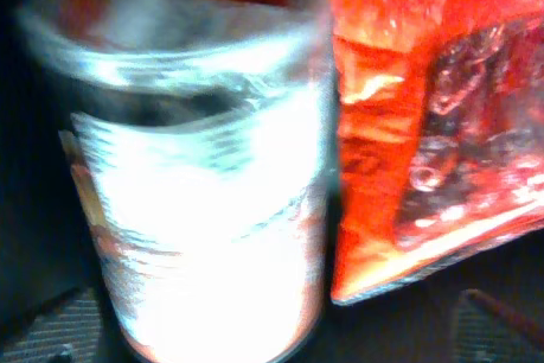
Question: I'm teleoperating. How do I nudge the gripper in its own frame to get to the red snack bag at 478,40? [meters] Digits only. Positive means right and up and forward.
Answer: [0.053, 0.059, 0.031]

